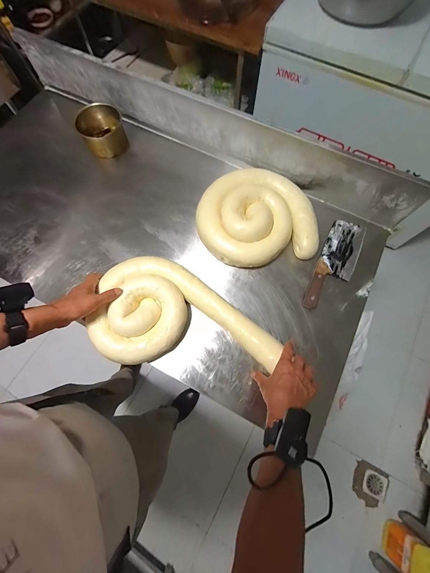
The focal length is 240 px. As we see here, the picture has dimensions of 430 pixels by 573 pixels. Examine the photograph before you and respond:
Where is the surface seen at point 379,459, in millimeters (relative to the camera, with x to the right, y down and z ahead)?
(859, 903, 1255)

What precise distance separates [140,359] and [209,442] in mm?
1048

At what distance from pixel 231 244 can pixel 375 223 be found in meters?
0.408

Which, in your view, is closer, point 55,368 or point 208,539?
point 208,539

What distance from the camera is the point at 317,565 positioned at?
1.076 metres

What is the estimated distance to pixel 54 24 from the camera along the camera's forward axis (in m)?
1.508

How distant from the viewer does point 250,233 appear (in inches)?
22.80

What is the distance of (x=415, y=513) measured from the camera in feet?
3.337

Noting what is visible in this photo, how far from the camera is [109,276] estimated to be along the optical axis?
54.8 centimetres

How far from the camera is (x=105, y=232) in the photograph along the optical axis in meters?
0.648

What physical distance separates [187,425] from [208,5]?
79.60 inches

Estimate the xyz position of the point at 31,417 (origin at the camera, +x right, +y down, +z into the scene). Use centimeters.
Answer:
(-24.1, 17.2, 31.5)

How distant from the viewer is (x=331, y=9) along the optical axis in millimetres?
858

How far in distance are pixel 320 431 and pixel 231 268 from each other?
0.403m

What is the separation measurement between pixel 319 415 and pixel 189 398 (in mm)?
875

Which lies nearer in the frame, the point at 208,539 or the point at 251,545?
the point at 251,545

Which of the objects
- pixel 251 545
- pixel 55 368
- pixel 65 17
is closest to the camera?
pixel 251 545

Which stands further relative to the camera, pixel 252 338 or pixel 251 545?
pixel 252 338

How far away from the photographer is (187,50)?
1340 millimetres

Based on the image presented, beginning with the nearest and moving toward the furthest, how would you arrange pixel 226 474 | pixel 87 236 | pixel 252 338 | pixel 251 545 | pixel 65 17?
pixel 251 545
pixel 252 338
pixel 87 236
pixel 226 474
pixel 65 17

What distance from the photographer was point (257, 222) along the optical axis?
22.53 inches

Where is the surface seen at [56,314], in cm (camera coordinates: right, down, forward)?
(-28.7, 5.1, 43.4)

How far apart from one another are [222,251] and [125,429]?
1.709 feet
